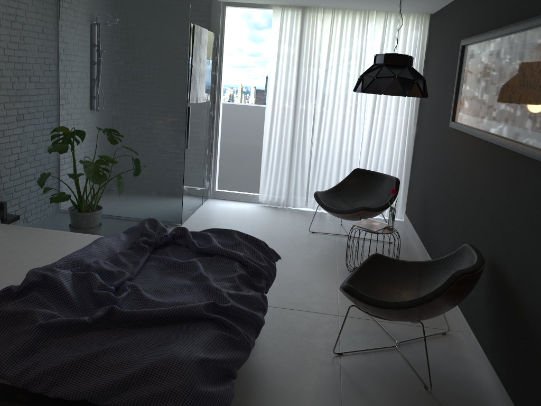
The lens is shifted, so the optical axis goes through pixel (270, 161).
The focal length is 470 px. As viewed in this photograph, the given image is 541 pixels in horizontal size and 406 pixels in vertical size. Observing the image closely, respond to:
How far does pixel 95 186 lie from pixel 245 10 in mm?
2755

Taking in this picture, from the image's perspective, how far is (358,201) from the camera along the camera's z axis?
16.9ft

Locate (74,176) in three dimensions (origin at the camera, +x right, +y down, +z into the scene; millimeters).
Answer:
(-1771, 140, 4211)

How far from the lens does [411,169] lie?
5.67 meters

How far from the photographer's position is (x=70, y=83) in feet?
16.1

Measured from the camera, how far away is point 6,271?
2.65 metres

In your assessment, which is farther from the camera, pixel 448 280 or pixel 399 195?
pixel 399 195

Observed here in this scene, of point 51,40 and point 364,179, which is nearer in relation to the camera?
point 51,40

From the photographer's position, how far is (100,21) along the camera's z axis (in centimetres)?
475

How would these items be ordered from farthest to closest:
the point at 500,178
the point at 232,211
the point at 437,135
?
the point at 232,211 > the point at 437,135 > the point at 500,178

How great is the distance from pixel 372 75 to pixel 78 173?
10.8ft

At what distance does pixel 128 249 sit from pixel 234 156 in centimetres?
337

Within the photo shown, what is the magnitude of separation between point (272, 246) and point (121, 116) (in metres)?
2.07

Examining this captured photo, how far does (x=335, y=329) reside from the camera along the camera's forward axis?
3153 mm

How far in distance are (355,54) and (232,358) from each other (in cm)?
430

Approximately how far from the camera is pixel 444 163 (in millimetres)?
4176

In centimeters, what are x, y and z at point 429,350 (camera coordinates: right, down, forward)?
(102, 121, 298)

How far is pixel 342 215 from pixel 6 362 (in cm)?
335

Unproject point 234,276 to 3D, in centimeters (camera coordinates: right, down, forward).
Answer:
(-19, 62, 251)

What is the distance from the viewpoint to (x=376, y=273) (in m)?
3.23

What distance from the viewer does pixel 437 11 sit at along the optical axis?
16.7 ft

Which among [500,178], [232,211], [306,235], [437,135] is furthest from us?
[232,211]

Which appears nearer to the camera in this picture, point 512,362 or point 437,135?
point 512,362
